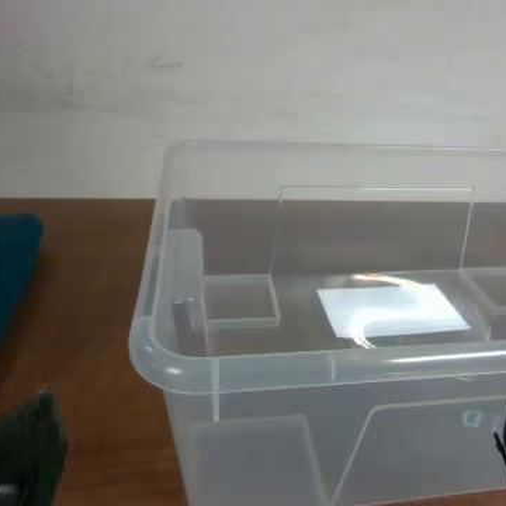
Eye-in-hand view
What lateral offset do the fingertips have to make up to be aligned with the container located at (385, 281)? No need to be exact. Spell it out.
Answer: Right: ninety-eight millimetres
